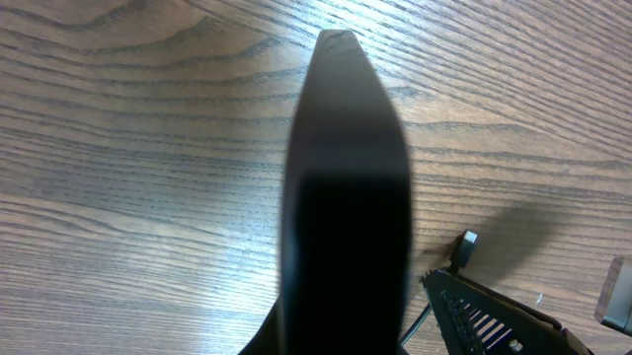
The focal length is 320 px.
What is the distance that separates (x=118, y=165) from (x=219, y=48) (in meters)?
0.087

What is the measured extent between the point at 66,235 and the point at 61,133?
66 millimetres

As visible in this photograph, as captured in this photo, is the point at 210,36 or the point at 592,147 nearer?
the point at 210,36

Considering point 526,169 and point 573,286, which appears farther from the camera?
point 573,286

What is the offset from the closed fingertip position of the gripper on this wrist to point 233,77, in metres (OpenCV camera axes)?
(-0.043, -0.086, 0.072)

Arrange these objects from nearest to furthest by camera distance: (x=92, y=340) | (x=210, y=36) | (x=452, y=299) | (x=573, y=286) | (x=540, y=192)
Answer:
(x=92, y=340), (x=210, y=36), (x=452, y=299), (x=540, y=192), (x=573, y=286)

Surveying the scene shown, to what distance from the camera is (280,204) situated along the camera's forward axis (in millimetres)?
206

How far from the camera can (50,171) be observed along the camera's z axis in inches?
6.87

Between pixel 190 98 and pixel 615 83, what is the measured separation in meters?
0.262

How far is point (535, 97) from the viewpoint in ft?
0.656

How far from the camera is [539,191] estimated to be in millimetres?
236

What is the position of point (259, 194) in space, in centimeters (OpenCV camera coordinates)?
(-3.6, 1.0, 20.1)

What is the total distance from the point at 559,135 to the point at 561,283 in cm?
15.7

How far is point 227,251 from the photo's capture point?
0.711 ft

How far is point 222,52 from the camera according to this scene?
16.2cm

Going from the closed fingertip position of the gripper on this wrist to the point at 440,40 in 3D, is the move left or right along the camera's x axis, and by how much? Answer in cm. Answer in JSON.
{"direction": "right", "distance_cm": 6.9}

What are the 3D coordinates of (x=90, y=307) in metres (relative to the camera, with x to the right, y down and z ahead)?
(-0.157, 0.090, 0.220)

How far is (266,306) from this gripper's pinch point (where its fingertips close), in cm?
16.7

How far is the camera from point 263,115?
179 millimetres

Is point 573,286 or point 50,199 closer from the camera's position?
point 50,199

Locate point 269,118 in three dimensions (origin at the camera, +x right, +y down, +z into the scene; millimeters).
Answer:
(-27, -33, 180)

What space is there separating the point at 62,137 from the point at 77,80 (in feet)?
0.109

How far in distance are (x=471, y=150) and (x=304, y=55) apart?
125 millimetres

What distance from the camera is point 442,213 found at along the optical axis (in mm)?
231

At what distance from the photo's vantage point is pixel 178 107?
0.558 feet

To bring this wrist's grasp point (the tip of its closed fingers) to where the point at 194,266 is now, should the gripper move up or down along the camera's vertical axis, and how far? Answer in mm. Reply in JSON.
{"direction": "down", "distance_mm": 27}

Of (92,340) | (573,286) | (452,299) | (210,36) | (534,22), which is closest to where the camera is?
(92,340)
